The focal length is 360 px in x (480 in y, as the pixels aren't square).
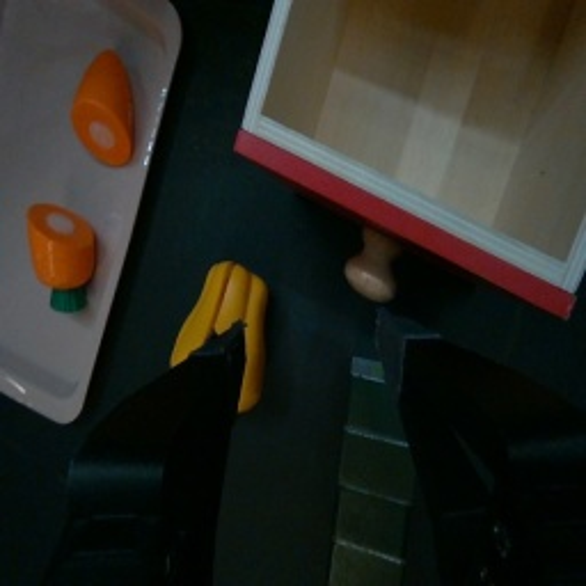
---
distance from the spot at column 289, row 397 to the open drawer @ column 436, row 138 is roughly 14.6 centimetres
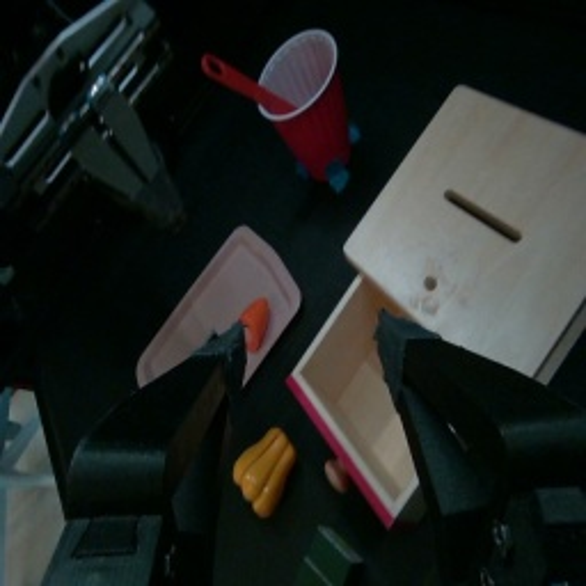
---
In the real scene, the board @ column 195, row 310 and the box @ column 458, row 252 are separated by 37.9 centimetres, point to point.
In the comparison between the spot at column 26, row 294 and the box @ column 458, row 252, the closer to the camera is the box @ column 458, row 252.
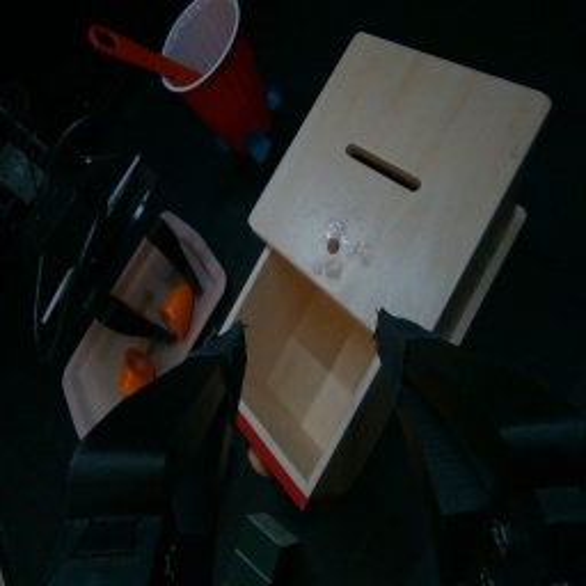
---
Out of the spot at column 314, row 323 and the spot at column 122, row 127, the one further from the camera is the spot at column 122, row 127.
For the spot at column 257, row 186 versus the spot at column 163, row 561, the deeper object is the spot at column 257, row 186.
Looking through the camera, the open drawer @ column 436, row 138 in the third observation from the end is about 20.3 centimetres away.
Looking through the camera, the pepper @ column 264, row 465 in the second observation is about 35.2 centimetres away.
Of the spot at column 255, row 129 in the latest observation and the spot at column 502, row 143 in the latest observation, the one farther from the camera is the spot at column 255, row 129 in the latest observation.
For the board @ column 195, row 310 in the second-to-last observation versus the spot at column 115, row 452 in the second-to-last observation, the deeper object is the board @ column 195, row 310 in the second-to-last observation.
